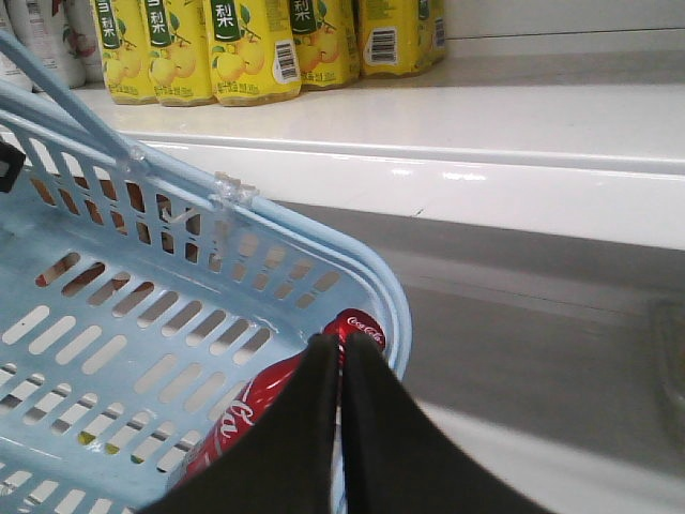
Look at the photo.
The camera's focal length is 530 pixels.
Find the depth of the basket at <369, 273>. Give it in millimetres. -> 217 millimetres.
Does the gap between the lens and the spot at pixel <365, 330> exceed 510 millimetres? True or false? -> False.
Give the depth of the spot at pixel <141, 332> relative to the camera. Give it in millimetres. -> 364 millimetres.
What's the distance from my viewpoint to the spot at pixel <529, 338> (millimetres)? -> 588 millimetres.
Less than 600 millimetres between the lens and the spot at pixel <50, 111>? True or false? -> True.
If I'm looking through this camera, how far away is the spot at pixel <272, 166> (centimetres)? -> 30 centimetres.
